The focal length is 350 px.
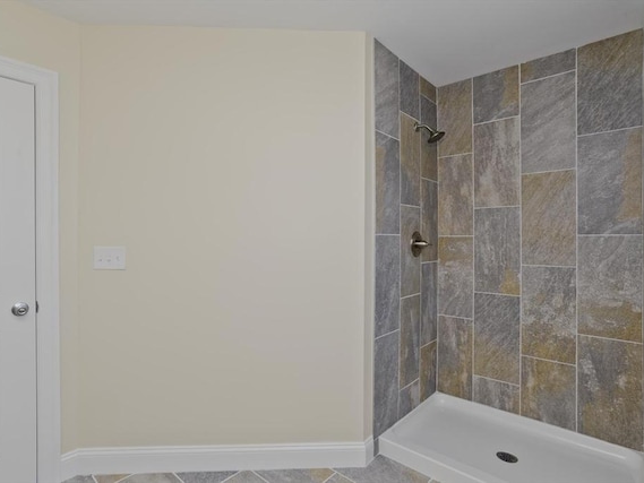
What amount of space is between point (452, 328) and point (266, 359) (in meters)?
1.38

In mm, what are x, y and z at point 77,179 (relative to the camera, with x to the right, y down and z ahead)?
(-1254, -319, 1768)

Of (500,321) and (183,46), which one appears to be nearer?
(183,46)

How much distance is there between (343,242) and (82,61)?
1.63 m

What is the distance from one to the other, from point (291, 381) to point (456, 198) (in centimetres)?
165

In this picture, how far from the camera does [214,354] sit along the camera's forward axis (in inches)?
73.0

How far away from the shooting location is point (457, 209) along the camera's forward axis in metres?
2.51

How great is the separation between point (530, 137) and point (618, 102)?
424mm

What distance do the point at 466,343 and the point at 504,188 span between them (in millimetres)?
1073

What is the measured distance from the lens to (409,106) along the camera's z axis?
7.45 ft

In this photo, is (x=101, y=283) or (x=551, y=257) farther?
(x=551, y=257)

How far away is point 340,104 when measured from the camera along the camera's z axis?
191cm

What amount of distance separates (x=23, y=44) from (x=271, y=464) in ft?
7.86

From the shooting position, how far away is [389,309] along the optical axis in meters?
2.10

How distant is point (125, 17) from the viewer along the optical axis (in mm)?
1714

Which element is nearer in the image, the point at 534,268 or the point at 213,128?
the point at 213,128

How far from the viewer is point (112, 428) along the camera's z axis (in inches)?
70.8

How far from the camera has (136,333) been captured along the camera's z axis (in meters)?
1.81

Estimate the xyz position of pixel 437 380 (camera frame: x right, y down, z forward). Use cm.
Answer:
(84, 102, 261)

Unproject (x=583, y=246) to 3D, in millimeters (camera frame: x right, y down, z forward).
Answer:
(1479, 26, 2055)

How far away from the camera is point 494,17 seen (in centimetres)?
181
